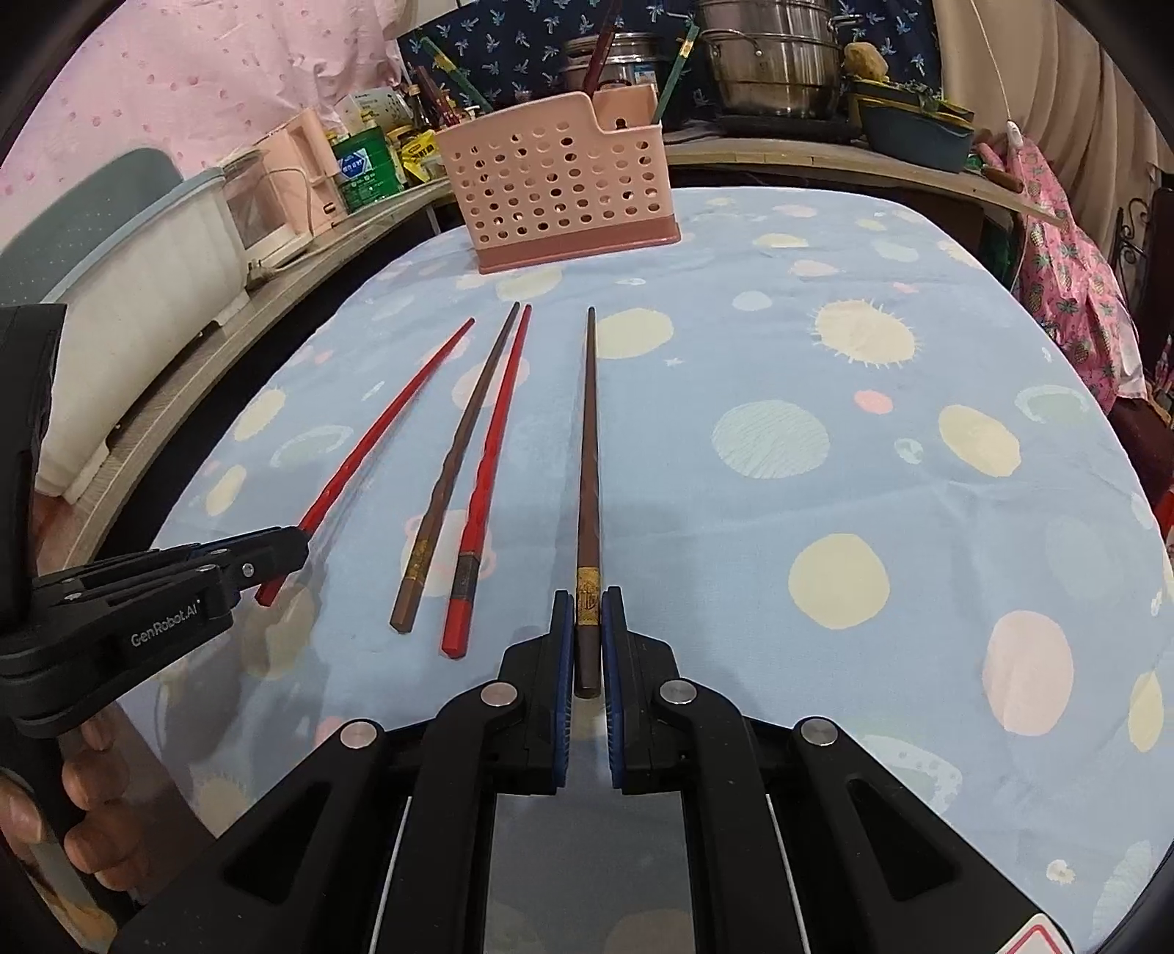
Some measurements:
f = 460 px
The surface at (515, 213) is 2 inches above the table.
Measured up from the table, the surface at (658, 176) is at 2 inches.
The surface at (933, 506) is 0 inches above the table.
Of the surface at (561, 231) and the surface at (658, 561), the surface at (658, 561) is lower.
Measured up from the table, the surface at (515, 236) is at 1 inch.
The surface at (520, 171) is 3 inches above the table.
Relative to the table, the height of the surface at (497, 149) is 4 inches.
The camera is 5 inches above the table.
